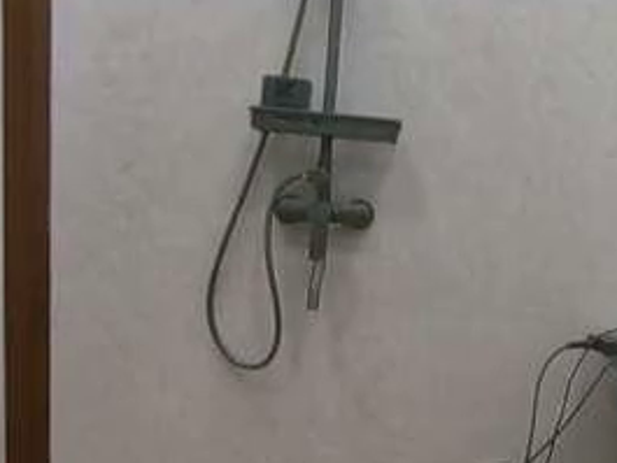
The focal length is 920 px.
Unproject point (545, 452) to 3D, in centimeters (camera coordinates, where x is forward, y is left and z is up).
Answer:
(183.3, -49.2, -45.8)

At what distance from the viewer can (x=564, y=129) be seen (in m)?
1.815

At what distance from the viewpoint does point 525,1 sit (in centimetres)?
181.2

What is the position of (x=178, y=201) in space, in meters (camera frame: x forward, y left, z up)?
(1.900, 0.250, 0.054)

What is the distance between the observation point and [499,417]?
1855mm

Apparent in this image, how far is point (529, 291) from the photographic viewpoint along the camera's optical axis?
183.6 cm

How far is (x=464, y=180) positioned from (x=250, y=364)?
57.2 cm

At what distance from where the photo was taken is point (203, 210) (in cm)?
189.5

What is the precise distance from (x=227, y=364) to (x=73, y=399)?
0.322 m

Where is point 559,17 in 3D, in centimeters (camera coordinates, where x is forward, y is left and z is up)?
(180.6, -49.2, 41.8)

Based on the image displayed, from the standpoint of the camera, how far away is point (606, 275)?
1.818 meters

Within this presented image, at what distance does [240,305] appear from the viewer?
6.224ft

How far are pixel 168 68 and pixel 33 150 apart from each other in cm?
82.3

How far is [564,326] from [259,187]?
2.215 feet

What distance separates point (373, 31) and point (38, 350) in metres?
1.001

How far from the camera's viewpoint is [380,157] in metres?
1.855

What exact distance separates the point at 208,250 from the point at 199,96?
11.71 inches

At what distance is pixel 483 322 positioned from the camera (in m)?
1.849
